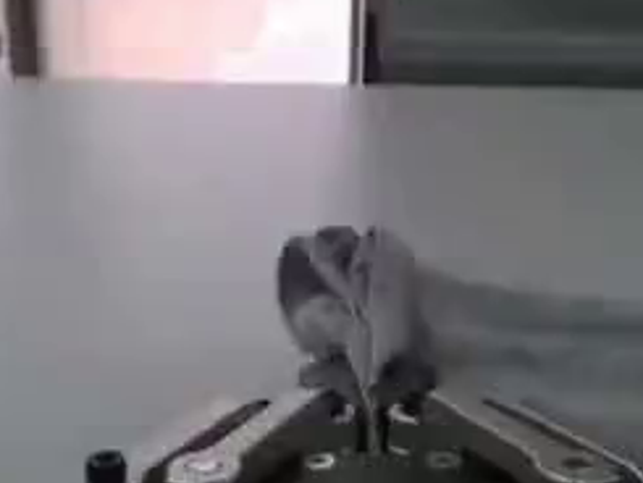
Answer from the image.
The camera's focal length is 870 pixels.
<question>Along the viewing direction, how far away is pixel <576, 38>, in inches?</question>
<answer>44.8 in</answer>
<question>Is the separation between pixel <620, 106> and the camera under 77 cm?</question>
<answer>yep</answer>
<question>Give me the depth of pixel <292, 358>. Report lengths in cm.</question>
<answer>27.6 cm</answer>
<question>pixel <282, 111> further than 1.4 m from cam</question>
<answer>nope</answer>
